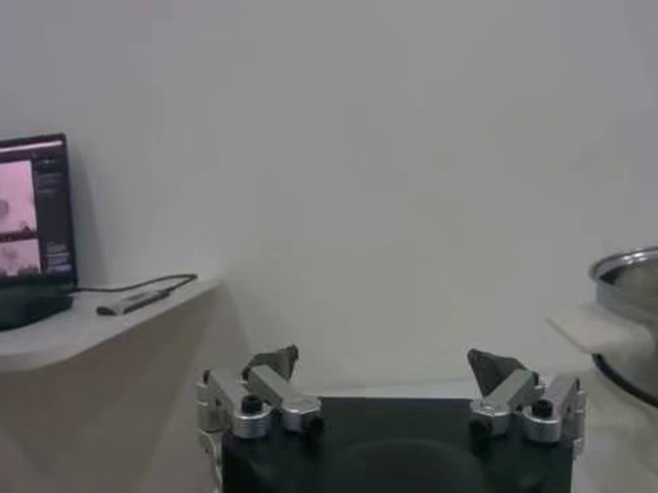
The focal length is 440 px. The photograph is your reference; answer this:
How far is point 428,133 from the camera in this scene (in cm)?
65.8

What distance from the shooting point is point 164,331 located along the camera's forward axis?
2.581 ft

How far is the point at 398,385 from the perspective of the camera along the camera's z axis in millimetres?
691

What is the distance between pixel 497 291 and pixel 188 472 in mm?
636

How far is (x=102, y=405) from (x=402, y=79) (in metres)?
0.772

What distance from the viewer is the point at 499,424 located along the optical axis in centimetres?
14.5

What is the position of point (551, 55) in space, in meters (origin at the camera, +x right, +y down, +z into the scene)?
(0.324, -0.278, 0.613)

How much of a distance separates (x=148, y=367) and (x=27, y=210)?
12.76 inches

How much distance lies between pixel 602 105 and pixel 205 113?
0.605 m

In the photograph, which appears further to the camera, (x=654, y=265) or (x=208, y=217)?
(x=208, y=217)

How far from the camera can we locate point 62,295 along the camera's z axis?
600mm

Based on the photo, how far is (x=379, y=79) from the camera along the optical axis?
2.188ft

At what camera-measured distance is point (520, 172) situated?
24.99 inches

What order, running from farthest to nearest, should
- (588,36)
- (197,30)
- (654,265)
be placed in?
(197,30) → (588,36) → (654,265)

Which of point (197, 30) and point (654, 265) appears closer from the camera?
point (654, 265)

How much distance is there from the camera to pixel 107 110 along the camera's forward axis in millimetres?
761

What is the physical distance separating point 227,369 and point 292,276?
203 mm

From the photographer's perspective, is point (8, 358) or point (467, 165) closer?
point (8, 358)

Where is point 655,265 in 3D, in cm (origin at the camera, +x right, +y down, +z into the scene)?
(31.5, 1.9, 39.5)

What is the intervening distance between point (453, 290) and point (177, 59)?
1.880 feet

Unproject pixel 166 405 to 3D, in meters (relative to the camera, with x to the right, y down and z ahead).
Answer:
(-0.286, 0.282, 0.806)

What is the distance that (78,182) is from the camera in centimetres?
78.4

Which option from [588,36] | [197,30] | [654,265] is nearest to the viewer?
[654,265]
